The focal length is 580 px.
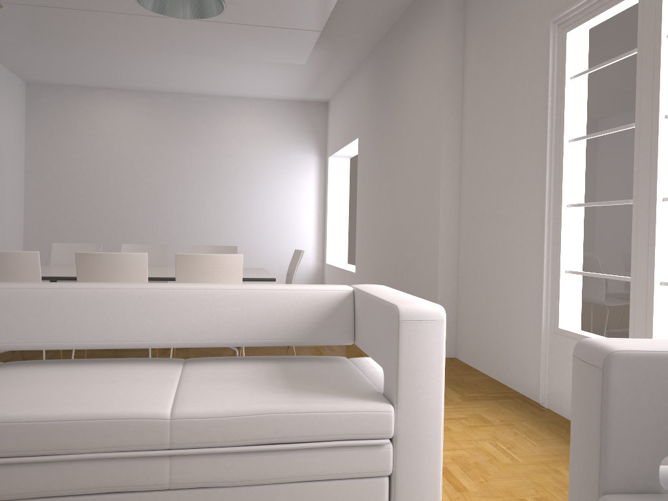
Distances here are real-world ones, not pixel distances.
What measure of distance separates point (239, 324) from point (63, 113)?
8868 mm

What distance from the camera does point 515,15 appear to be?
4240mm

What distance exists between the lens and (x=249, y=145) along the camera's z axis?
413 inches

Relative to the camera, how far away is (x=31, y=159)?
32.2 ft

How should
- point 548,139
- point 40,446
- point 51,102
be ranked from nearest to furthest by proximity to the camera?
point 40,446 → point 548,139 → point 51,102

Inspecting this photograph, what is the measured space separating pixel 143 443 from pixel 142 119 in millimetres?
9171

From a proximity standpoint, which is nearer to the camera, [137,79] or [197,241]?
[137,79]

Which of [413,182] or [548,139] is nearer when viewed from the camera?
[548,139]

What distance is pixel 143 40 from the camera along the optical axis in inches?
270

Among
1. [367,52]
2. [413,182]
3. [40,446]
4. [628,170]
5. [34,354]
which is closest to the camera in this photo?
[40,446]

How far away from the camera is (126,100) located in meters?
10.1

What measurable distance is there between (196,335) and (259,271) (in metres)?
2.82

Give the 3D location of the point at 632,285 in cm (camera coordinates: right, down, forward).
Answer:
(154, 24, 298)

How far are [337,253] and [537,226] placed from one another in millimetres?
6863

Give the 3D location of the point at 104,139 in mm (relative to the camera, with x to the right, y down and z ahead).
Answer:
(-3973, -1706, 10021)

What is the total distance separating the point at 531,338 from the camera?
3930mm

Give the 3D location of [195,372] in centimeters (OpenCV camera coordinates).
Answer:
(-56, 54, 234)

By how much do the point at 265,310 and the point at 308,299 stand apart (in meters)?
0.20

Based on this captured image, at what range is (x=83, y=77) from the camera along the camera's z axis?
933 cm

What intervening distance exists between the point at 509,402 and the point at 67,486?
9.37ft

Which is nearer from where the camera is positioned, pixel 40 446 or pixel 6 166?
pixel 40 446

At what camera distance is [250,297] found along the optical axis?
2.54m

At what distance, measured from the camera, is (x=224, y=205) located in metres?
10.4
